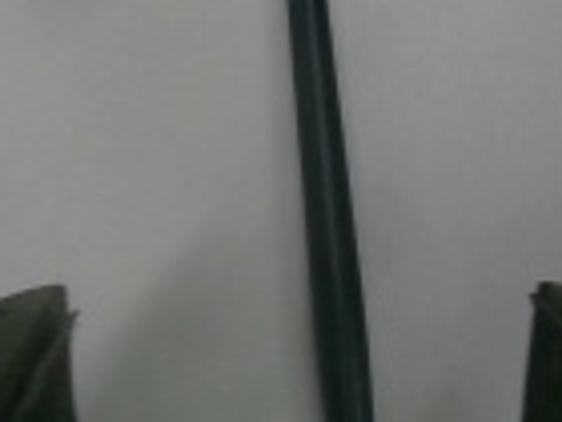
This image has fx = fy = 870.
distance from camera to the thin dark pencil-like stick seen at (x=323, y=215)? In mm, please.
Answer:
141mm
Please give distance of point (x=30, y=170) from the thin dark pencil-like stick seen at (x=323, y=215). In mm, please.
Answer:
47mm
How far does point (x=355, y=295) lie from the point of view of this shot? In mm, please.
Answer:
140mm
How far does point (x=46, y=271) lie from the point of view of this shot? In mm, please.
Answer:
136mm
